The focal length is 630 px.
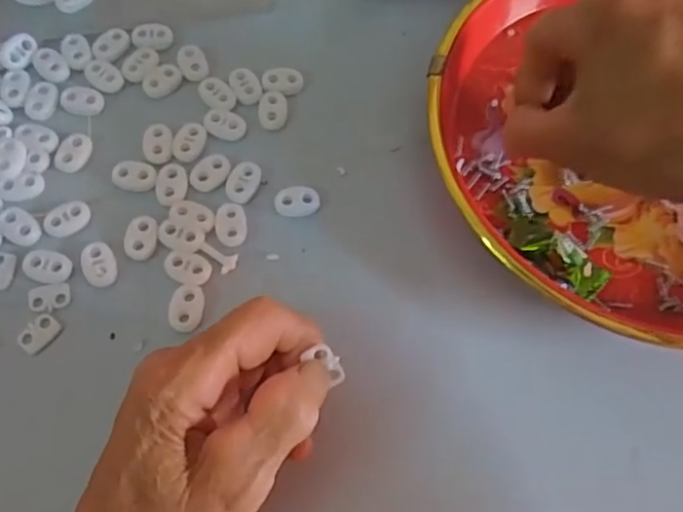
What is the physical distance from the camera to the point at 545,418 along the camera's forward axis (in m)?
0.28

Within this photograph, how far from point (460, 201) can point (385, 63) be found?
0.11 m

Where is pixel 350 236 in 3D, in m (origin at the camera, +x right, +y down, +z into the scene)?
(0.004, -0.010, 0.305)

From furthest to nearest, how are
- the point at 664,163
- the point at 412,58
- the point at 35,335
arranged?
1. the point at 412,58
2. the point at 35,335
3. the point at 664,163

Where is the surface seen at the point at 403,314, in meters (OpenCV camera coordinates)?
(0.029, 0.027, 0.292)

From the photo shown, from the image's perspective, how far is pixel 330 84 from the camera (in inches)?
13.35

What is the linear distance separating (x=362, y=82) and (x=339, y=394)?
16.8 cm

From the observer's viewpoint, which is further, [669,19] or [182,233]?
[182,233]

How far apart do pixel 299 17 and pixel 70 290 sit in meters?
0.20

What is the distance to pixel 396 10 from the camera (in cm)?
36.6

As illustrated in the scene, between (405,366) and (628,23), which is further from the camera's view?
(405,366)

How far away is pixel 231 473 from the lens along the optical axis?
0.20 meters

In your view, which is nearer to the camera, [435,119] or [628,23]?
[628,23]

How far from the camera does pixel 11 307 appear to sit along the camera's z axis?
27.5 centimetres

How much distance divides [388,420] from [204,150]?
0.16 meters

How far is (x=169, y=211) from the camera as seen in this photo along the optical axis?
29.8 centimetres

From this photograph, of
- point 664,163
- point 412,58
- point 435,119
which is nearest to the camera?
point 664,163

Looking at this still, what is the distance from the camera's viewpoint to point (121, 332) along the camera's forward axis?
0.915 ft

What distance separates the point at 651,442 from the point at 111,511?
219 mm

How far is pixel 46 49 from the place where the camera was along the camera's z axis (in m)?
0.32

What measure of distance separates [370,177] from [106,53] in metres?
0.16

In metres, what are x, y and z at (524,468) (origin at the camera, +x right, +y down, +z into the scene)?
(0.081, 0.094, 0.284)

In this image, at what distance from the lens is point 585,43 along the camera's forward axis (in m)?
0.25
